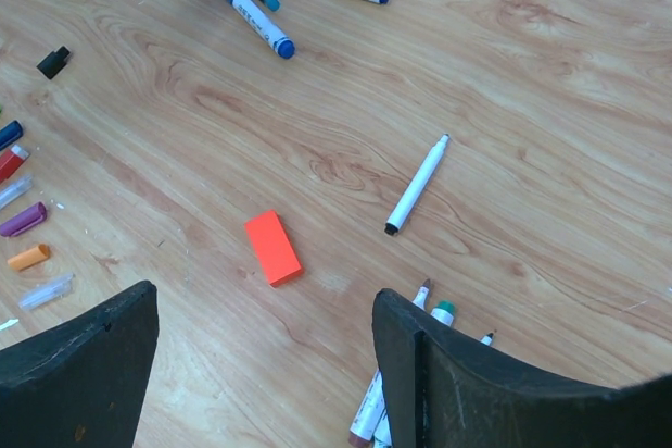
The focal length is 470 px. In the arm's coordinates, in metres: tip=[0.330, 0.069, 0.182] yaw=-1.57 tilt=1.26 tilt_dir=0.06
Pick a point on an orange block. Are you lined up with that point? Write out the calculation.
Orange block: pixel (266, 233)
Going straight down, the gripper lands at: (323, 361)
Error right in the image ~ -0.035 m
Error up in the image ~ 0.087 m
Image right, in the arm's axes = (cos(yaw), sin(yaw)) = (cos(-1.57), sin(-1.57)) = (0.001, -1.000)
Image up, in the arm's axes = (-sin(yaw), cos(yaw)) = (1.000, 0.001)
Move = error right * image right + error up * image up = -0.035 * (0.001, -1.000) + 0.087 * (1.000, 0.001) = (0.087, 0.035) m
Goal = tip + move = (0.330, 0.069) + (0.087, 0.035) = (0.417, 0.104) m
Length of the move = sqrt(0.087**2 + 0.035**2) = 0.094 m
Lined up (within 0.02 m)? 0.094 >= 0.02, so no
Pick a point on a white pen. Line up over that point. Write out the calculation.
White pen: pixel (420, 181)
Going straight down, the gripper lands at: (323, 361)
Error right in the image ~ 0.073 m
Error up in the image ~ 0.117 m
Image right, in the arm's axes = (cos(yaw), sin(yaw)) = (cos(-1.57), sin(-1.57)) = (0.001, -1.000)
Image up, in the arm's axes = (-sin(yaw), cos(yaw)) = (1.000, 0.001)
Move = error right * image right + error up * image up = 0.073 * (0.001, -1.000) + 0.117 * (1.000, 0.001) = (0.117, -0.073) m
Goal = tip + move = (0.330, 0.069) + (0.117, -0.073) = (0.447, -0.004) m
Length of the move = sqrt(0.117**2 + (-0.073)**2) = 0.138 m
Lined up to begin with (within 0.02 m)? 0.138 >= 0.02, so no
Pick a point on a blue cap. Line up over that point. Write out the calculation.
Blue cap: pixel (286, 48)
Going straight down, the gripper lands at: (323, 361)
Error right in the image ~ -0.020 m
Error up in the image ~ 0.249 m
Image right, in the arm's axes = (cos(yaw), sin(yaw)) = (cos(-1.57), sin(-1.57)) = (0.001, -1.000)
Image up, in the arm's axes = (-sin(yaw), cos(yaw)) = (1.000, 0.001)
Move = error right * image right + error up * image up = -0.020 * (0.001, -1.000) + 0.249 * (1.000, 0.001) = (0.249, 0.020) m
Goal = tip + move = (0.330, 0.069) + (0.249, 0.020) = (0.579, 0.089) m
Length of the move = sqrt(0.249**2 + 0.020**2) = 0.250 m
Lined up to begin with (within 0.02 m)? 0.250 >= 0.02, so no
